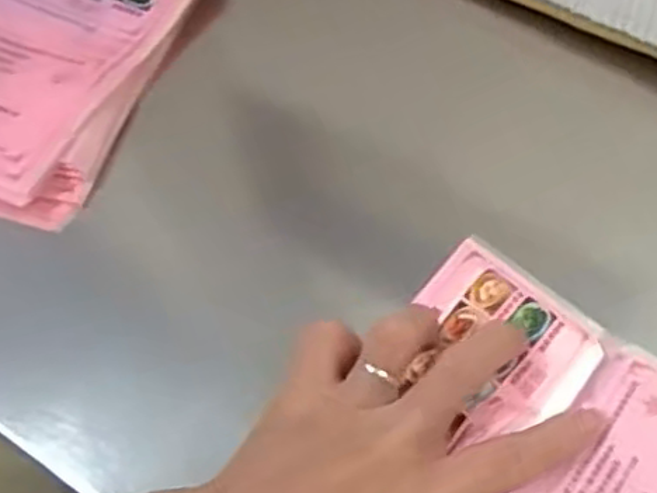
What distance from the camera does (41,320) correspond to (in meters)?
0.855

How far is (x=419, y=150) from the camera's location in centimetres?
73.4

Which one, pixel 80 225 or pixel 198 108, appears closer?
pixel 198 108

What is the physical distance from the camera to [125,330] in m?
0.872

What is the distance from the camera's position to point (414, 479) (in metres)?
0.296

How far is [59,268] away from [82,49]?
1.458 feet

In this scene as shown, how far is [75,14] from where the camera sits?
43.6 cm

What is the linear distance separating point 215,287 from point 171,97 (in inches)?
9.09

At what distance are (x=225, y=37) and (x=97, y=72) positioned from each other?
23.0 centimetres

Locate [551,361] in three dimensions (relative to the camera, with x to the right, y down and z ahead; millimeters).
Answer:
(93, 48, 338)

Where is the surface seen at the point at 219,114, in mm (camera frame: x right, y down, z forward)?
(-86, -110, 706)

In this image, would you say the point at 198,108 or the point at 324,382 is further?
the point at 198,108

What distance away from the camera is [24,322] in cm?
85.3

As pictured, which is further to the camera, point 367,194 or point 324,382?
point 367,194

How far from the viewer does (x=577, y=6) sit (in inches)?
16.26

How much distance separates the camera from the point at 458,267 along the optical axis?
1.200 ft

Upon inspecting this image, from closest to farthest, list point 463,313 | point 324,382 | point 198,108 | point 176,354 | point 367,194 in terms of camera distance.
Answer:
point 324,382, point 463,313, point 198,108, point 367,194, point 176,354

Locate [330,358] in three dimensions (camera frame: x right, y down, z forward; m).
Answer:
(0.002, 0.042, 0.320)

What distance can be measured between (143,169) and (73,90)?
357 millimetres

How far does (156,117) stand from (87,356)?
28.7 centimetres

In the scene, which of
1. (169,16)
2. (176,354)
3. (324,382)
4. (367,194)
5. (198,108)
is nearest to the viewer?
(324,382)

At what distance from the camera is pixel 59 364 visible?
877 millimetres

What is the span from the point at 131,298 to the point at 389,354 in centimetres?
58.9
